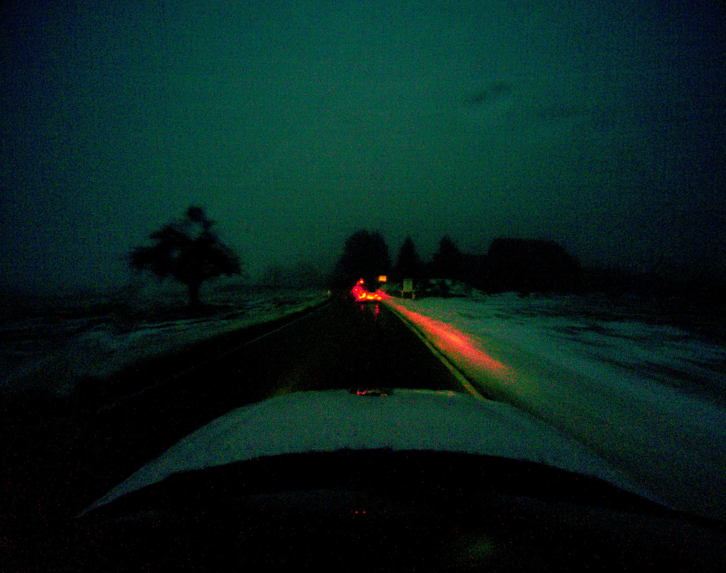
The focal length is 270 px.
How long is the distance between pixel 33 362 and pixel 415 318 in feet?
38.1

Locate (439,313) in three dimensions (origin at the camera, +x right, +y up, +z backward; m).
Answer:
(3.78, -1.52, -14.44)

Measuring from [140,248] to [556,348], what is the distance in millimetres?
21755

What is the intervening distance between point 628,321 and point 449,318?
657 cm

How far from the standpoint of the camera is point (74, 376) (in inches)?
186

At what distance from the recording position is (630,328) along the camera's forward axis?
346 inches

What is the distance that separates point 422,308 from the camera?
58.4 feet

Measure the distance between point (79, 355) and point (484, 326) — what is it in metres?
11.7

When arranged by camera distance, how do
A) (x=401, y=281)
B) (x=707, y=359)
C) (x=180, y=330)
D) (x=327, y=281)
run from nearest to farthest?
(x=707, y=359)
(x=180, y=330)
(x=401, y=281)
(x=327, y=281)

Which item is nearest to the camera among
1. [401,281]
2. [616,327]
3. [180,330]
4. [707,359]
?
[707,359]

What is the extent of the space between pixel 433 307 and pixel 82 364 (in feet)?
57.0

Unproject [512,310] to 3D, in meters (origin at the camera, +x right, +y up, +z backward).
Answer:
(9.22, -1.62, -17.29)

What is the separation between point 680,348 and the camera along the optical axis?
6293mm

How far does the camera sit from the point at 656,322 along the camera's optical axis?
9.96m

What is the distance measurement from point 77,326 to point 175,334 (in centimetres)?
553

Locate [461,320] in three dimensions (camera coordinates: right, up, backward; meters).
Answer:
(4.13, -1.56, -12.07)

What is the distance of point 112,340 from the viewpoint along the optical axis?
27.6ft

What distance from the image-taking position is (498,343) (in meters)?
6.50

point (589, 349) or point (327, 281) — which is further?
point (327, 281)

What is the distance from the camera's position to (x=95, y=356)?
585cm

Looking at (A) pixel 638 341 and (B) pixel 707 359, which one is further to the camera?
(A) pixel 638 341

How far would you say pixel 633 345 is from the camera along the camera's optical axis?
6.63 metres
